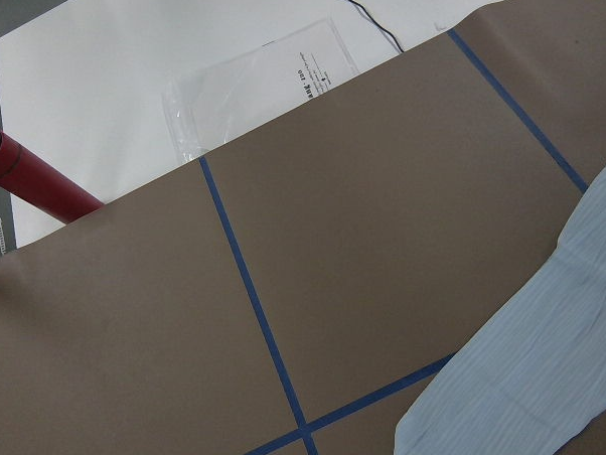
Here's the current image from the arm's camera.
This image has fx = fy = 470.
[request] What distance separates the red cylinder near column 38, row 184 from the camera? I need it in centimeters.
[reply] About 63.9 centimetres.
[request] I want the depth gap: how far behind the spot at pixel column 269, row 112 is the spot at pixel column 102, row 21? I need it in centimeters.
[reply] About 21.3 centimetres.
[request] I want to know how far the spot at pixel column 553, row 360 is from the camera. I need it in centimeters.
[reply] About 46.9 centimetres.
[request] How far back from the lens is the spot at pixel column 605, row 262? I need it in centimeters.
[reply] About 49.4 centimetres.
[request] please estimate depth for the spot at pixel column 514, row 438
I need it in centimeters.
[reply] About 45.0 centimetres.
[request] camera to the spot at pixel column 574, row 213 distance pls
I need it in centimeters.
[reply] About 52.3 centimetres.
